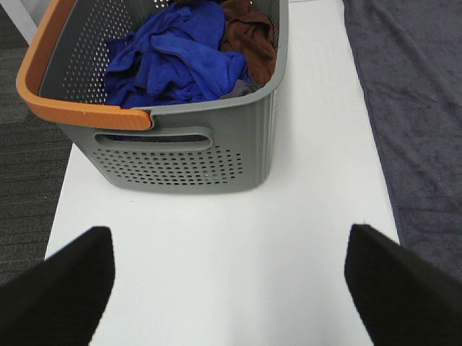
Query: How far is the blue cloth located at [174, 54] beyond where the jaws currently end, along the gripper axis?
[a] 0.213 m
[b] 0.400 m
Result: b
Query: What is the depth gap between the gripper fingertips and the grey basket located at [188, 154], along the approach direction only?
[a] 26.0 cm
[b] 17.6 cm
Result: a
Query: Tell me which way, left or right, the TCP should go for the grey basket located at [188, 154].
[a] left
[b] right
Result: a
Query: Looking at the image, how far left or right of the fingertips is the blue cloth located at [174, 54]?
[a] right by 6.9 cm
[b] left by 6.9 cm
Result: b
